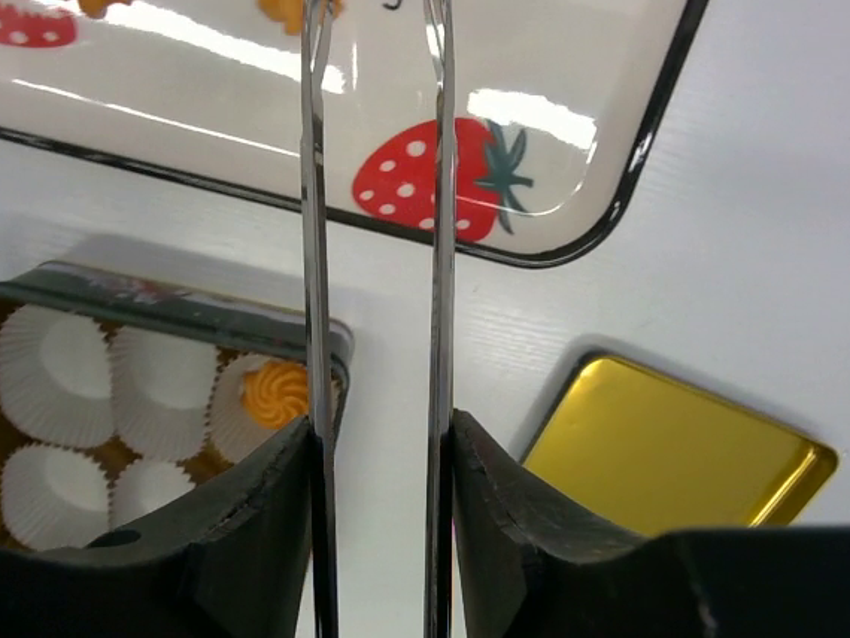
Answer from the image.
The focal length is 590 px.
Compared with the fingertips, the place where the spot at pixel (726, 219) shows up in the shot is higher.
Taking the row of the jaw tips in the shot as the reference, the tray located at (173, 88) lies above it.
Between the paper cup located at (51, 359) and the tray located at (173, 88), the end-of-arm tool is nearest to the tray.
